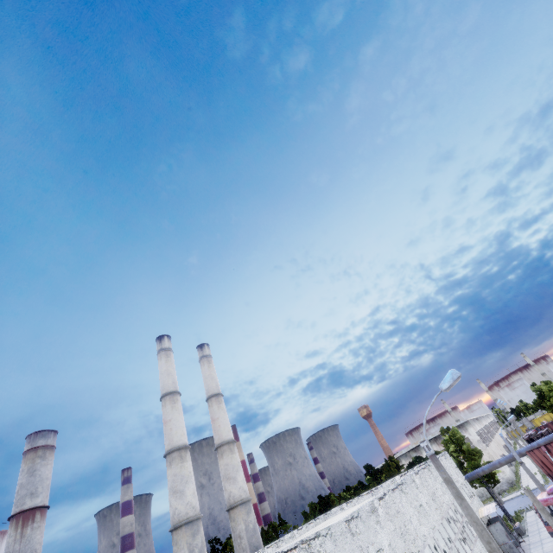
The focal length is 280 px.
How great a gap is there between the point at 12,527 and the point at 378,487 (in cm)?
6436

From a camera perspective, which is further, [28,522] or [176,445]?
[28,522]

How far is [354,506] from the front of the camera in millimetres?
32938

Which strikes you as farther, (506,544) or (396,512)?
(506,544)

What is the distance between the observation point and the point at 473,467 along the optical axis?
3181 centimetres

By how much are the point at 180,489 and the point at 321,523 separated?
19.9 metres

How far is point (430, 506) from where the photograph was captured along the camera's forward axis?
1905 centimetres

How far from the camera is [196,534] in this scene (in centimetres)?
2473

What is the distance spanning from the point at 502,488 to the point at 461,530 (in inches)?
901

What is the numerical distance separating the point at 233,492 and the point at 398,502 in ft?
70.3

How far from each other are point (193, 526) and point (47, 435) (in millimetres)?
55998

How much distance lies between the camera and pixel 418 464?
3525 centimetres

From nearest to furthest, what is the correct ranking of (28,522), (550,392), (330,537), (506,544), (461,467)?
(330,537) < (506,544) < (461,467) < (28,522) < (550,392)

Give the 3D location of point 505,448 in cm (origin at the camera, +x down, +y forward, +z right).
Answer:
(3879, 6222, 5143)

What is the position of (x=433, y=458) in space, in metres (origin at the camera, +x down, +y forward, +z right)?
(5.98, 9.09, 5.16)

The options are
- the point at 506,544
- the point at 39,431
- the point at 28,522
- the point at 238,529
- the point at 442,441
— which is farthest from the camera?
the point at 39,431

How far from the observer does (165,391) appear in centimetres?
3312

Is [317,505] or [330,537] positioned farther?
[317,505]

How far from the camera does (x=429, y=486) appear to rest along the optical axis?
2128cm

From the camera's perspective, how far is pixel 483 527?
7930 millimetres

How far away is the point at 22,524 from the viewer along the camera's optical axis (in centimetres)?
4956

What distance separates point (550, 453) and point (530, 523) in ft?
48.7

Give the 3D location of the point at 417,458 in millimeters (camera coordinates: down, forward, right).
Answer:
(23599, 35875, 18330)
